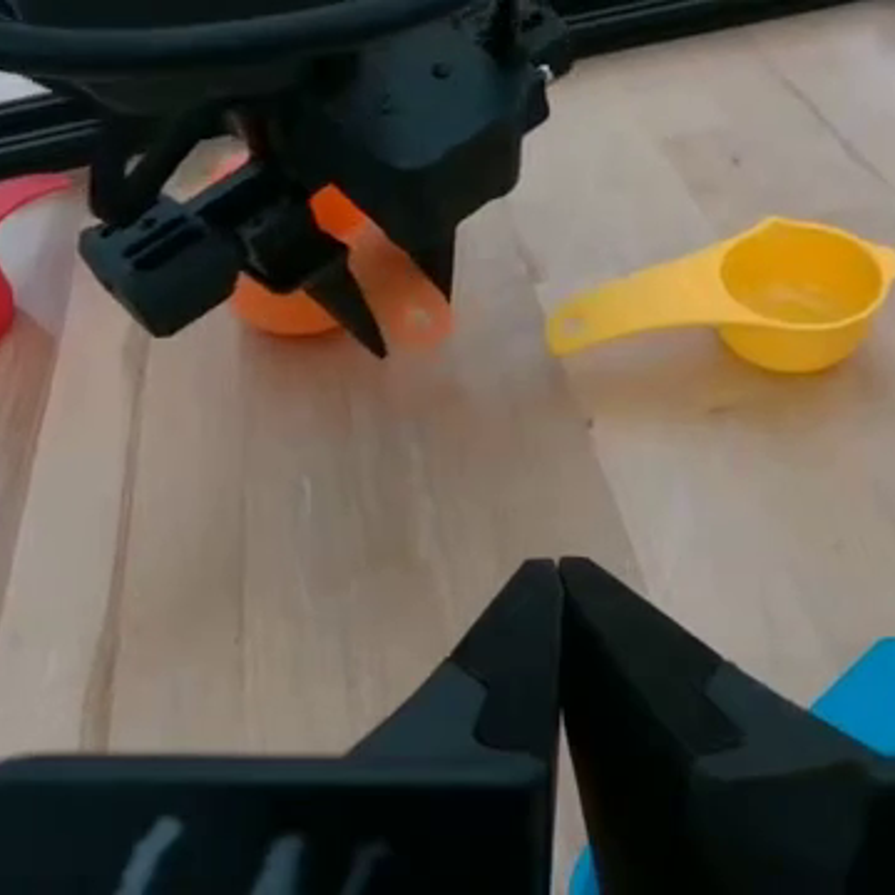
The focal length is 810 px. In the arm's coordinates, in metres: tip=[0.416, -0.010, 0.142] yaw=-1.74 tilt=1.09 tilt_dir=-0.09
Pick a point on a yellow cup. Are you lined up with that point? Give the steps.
Yellow cup: pixel (794, 282)
Where the gripper would land if it went straight down: (591, 873)
Offset right in the picture ≈ 0.108 m
Offset up in the picture ≈ 0.220 m
Picture right, in the arm's axes = (cos(yaw), sin(yaw)) = (cos(-1.74), sin(-1.74)) = (-0.168, -0.986)
Picture up, in the arm's axes = (-sin(yaw), cos(yaw)) = (0.986, -0.168)
Move = offset right × picture right + offset up × picture up = 0.108 × (-0.168, -0.986) + 0.220 × (0.986, -0.168) = (0.199, -0.143) m
Goal = tip + move = (0.416, -0.010) + (0.199, -0.143) = (0.615, -0.153) m
Distance to move = √(0.199² + (-0.143)²) = 0.245 m
Lined up (within 0.02 m)? 0.245 ≥ 0.02, so no
